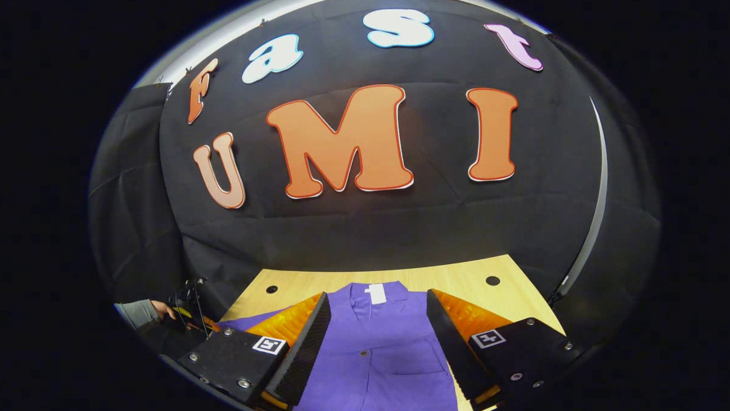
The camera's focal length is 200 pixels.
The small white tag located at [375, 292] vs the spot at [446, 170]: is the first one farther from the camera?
yes

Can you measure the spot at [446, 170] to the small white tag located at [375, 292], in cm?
About 48.1 centimetres.

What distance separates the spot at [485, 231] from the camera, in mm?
I'd say 564 millimetres.

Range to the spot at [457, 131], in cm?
Around 40.5 centimetres.

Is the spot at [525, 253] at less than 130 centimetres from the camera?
yes

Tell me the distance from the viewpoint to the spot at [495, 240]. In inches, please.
Its depth is about 22.9 inches.

